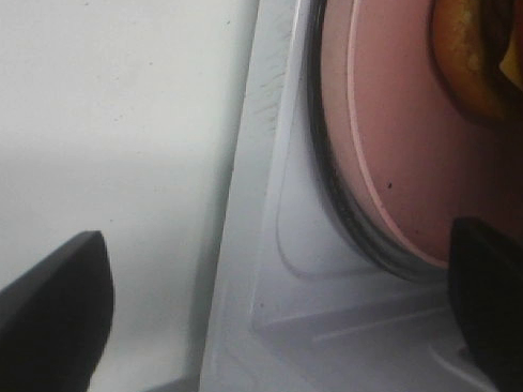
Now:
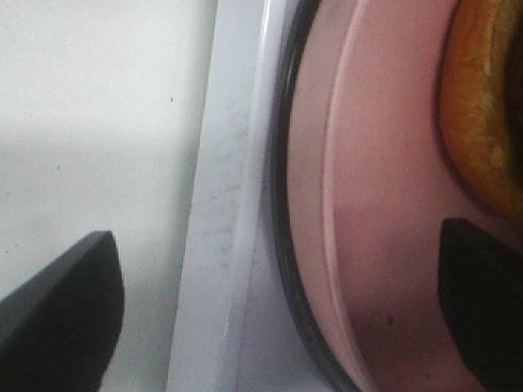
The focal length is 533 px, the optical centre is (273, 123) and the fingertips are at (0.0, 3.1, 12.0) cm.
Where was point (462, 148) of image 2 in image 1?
[447, 55]
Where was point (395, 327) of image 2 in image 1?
[393, 190]
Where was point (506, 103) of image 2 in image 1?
[480, 19]
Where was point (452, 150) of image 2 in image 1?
[440, 59]
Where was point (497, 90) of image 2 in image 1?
[474, 10]
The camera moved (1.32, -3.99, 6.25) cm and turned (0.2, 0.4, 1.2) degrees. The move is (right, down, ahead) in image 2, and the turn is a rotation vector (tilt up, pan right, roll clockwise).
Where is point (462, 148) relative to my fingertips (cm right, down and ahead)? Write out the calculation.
Same point in image 1: (447, 55)
Lens distortion: small
Corrected for the turn = (447, 55) rotated by (-0.2, -0.4, -1.2) degrees = (441, 53)
Disparity in y = 53 - 148 = -95 px
Pixels from centre = 53 - 123 = -70 px
Depth = (focal length * move down - pixels from centre * move ahead) / disparity = (533 * (-3.99) - (-70) * 6.25) / (-95) = (-2126.67 - (-437.5)) / (-95) = -1689.17 / (-95) = 17.8 cm
Right of the camera = (x - centre x) * depth / focal length = (462 - 273) * 17.8 / 533 = 6.3 cm
Down from the camera = (y - centre y) * depth / focal length = (148 - 123) * 17.8 / 533 = 0.8 cm
Offset = (right, down, depth) - fingertips = (6.3, 0.8, 17.8) - (0.0, 3.1, 12.0) = (6.3, -2.3, 5.8) cm
If I closed now, would that point be between the fingertips? no
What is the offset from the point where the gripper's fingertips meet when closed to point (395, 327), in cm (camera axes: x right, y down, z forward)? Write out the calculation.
Same point in image 1: (393, 190)
Lens distortion: small
Corrected for the turn = (393, 190) rotated by (-0.2, -0.4, -1.2) degrees = (391, 189)
Disparity in y = 189 - 327 = -138 px
Pixels from centre = 189 - 123 = 66 px
Depth = (focal length * move down - pixels from centre * move ahead) / disparity = (533 * (-3.99) - 66 * 6.25) / (-138) = (-2126.67 - 412.5) / (-138) = -2539.17 / (-138) = 18.4 cm
Right of the camera = (x - centre x) * depth / focal length = (395 - 273) * 18.4 / 533 = 4.2 cm
Down from the camera = (y - centre y) * depth / focal length = (327 - 123) * 18.4 / 533 = 7.0 cm
Offset = (right, down, depth) - fingertips = (4.2, 7.0, 18.4) - (0.0, 3.1, 12.0) = (4.2, 3.9, 6.4) cm
If I closed now, would that point be between the fingertips? no
